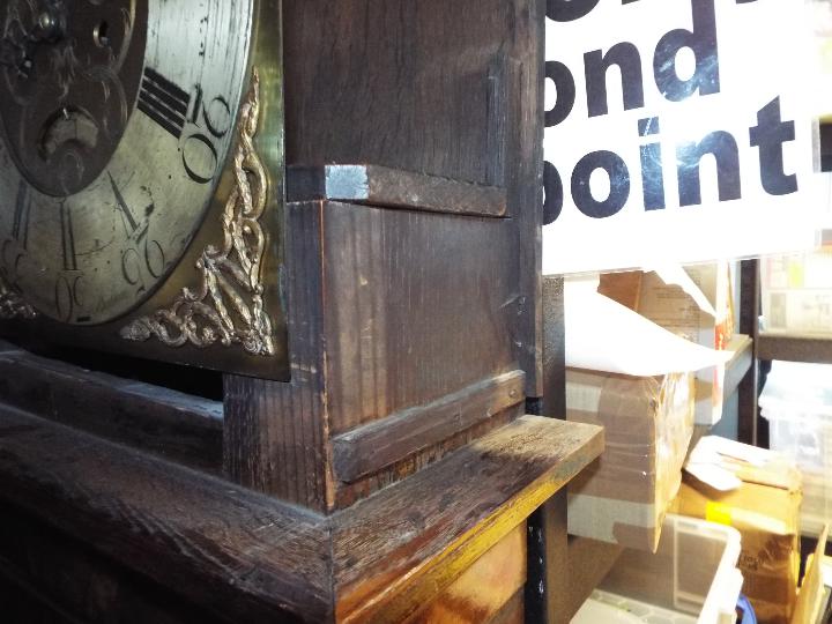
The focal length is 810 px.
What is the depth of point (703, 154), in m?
0.73
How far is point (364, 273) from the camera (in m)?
0.59
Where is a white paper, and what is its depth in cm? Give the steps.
Position in the image: (624, 338)
Endpoints: (565, 316), (723, 363)
Span in the image = √((723 - 565)² + (363 - 316)²) = 165 px
Actual span ≈ 17.8 cm
Depth = focal length · actual span / span in the image = 810 · 17.8 / 165 = 87.4 cm
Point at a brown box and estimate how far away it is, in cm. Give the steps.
Position in the image: (629, 454)
Endpoints: (617, 542), (638, 378)
Span in the image = √((638 - 617)² + (542 - 378)²) = 165 px
Actual span ≈ 18.1 cm
Depth = focal length · actual span / span in the image = 810 · 18.1 / 165 = 88.9 cm
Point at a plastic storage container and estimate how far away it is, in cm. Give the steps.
Position in the image: (676, 577)
Endpoints: (572, 621), (738, 557)
Span in the image = √((738 - 572)² + (621 - 557)²) = 178 px
Actual span ≈ 26.8 cm
Depth = focal length · actual span / span in the image = 810 · 26.8 / 178 = 122.0 cm
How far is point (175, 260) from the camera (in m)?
0.64
